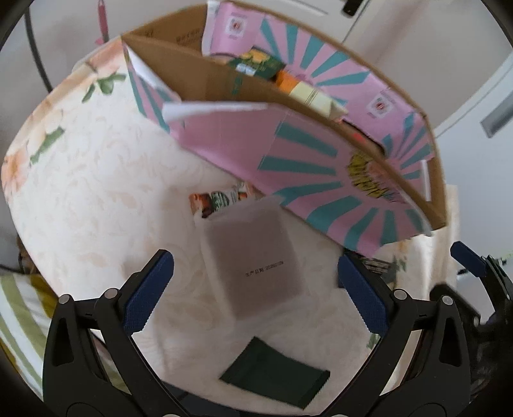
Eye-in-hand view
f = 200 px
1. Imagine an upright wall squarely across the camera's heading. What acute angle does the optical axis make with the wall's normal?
66°
